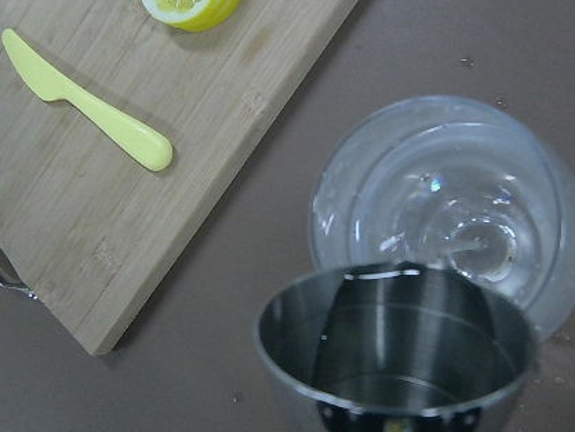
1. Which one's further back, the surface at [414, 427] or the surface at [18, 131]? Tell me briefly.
The surface at [18, 131] is deeper.
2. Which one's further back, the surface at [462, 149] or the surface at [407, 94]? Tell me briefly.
The surface at [407, 94] is deeper.
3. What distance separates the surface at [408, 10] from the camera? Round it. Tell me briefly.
Its depth is about 0.37 m.
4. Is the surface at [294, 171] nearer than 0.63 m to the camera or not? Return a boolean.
true
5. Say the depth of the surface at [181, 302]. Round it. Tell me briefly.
Around 0.41 m.
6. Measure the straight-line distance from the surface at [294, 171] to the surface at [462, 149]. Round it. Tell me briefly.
I get 0.21 m.
